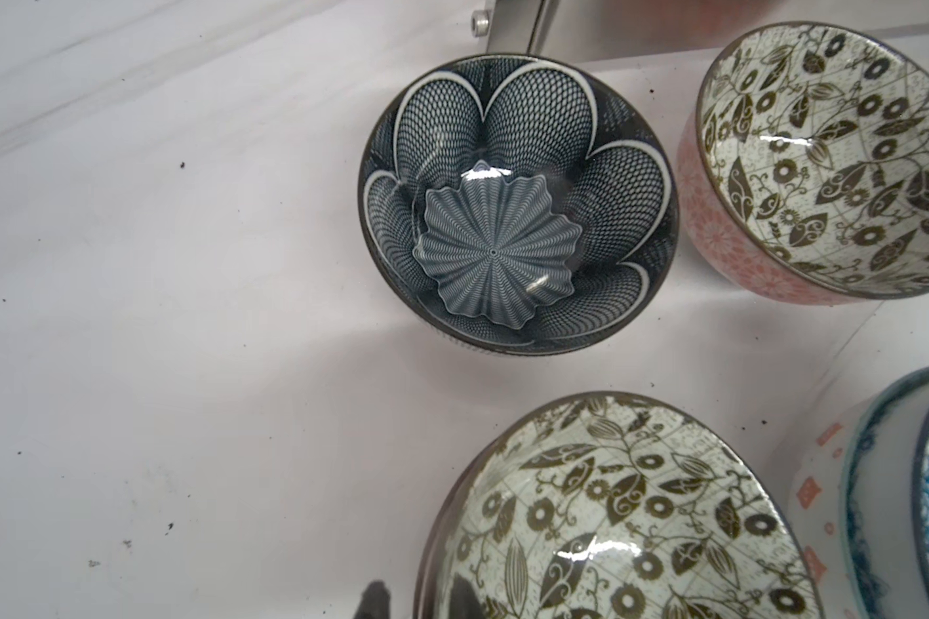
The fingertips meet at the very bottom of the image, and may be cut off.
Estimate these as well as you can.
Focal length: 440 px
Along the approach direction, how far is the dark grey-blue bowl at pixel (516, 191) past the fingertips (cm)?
~15.1 centimeters
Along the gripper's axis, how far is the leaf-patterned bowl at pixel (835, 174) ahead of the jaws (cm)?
~16.2 centimeters
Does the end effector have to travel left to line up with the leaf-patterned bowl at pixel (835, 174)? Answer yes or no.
no
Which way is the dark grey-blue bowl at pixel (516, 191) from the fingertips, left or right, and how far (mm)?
right 46 millimeters
